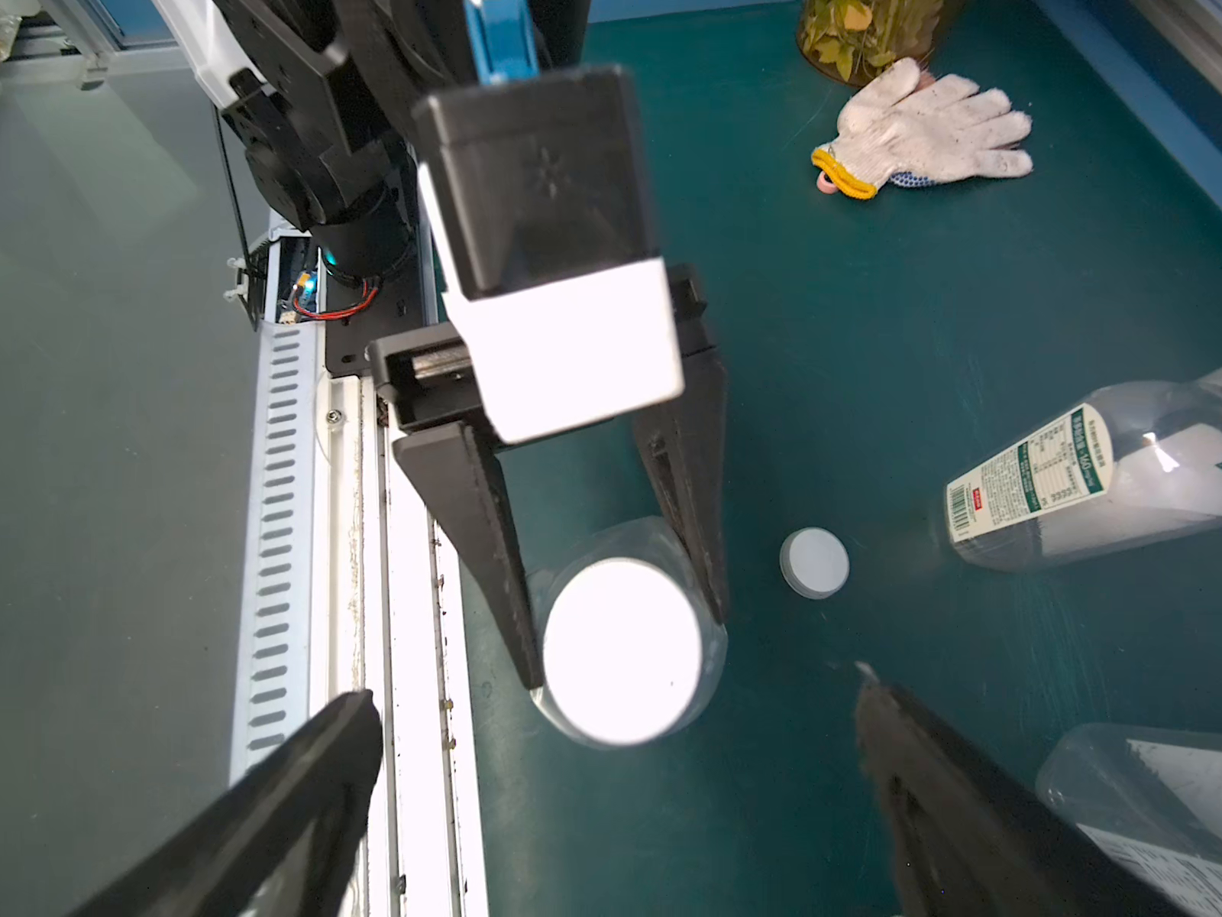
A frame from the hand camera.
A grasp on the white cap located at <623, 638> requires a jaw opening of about 0.037 m.
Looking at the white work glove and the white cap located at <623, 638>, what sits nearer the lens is the white cap.
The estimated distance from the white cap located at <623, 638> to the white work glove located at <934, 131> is 0.550 m.
